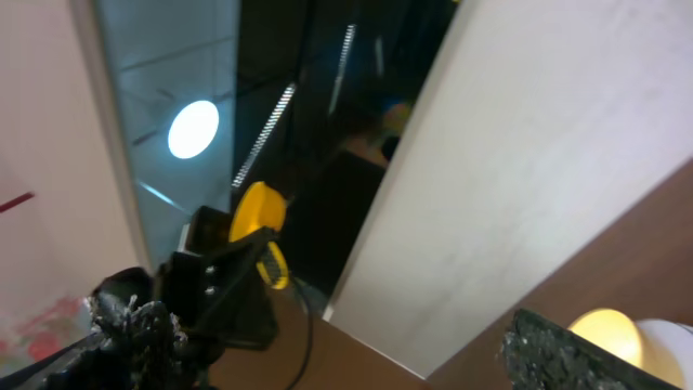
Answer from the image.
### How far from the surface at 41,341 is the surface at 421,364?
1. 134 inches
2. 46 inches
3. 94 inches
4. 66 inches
3.

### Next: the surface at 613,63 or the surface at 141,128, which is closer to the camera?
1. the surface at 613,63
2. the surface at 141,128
1.

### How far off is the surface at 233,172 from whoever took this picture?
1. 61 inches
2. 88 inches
1.

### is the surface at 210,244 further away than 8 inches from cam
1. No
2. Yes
2.

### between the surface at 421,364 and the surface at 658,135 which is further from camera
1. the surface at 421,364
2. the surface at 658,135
1.

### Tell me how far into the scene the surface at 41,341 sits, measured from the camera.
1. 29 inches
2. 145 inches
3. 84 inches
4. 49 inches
3.

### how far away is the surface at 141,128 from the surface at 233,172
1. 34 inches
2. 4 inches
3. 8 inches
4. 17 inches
4.

